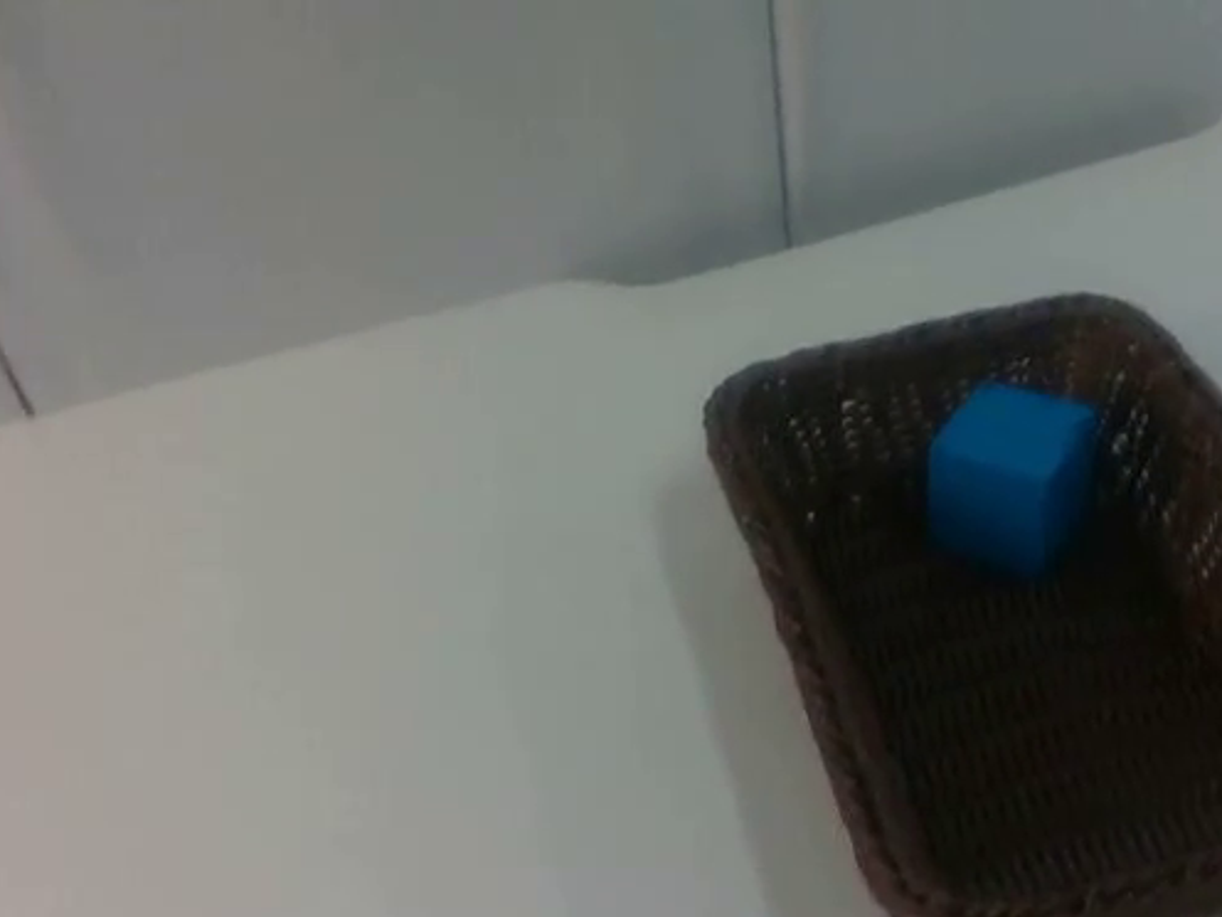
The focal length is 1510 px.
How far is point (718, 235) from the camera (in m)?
0.820
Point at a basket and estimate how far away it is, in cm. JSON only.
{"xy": [1198, 721], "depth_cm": 54.1}
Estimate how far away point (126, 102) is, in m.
0.652
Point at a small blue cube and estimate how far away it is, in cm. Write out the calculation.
Position in the image: (1011, 457)
Edges: (987, 564), (1031, 389)
Size in pixels = √((1031 − 987)² + (564 − 389)²) = 180 px
Real size ≈ 7.0 cm
Distance = focal length × real size ÷ size in pixels = 1510 × 7.0 ÷ 180 = 58.7 cm
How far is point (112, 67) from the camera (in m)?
0.640
